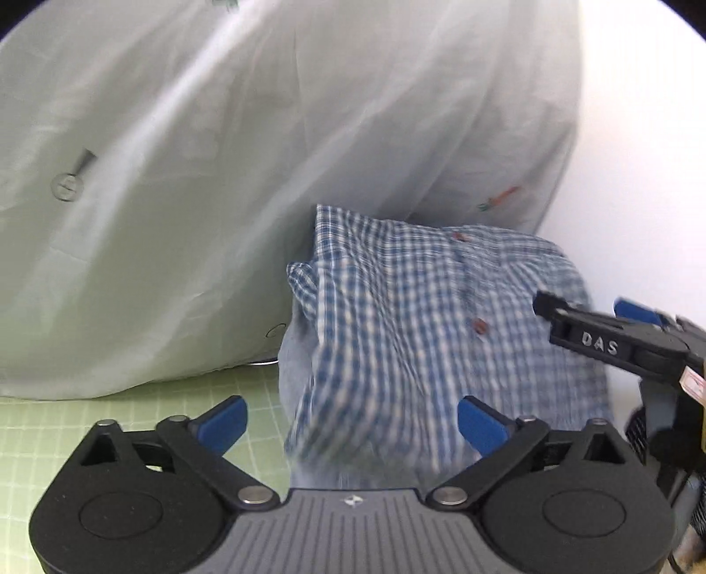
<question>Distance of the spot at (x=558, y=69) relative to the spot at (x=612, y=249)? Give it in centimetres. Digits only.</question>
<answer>22.5</answer>
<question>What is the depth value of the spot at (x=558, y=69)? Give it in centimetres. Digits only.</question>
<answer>24.4</answer>
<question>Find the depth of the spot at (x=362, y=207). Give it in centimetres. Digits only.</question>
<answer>30.5</answer>
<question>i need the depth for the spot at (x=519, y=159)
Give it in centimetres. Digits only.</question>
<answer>31.3</answer>
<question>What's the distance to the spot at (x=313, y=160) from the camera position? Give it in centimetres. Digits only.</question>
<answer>25.9</answer>
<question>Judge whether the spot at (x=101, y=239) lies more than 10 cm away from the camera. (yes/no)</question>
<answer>Yes</answer>
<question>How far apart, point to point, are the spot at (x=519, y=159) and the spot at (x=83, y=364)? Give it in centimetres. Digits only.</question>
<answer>60.7</answer>
